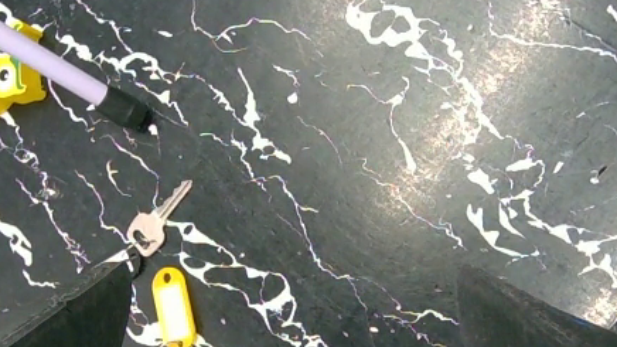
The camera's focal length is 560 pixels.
Input: Want the yellow-tagged key at x=170, y=289 farther from the image centre? Push it from which side, right or left?
Output: Right
Input: If the wrist camera were remounted upside down, on which side of the yellow-tagged key at x=170, y=289 would the gripper show up in its photos, left or right?
Output: Left
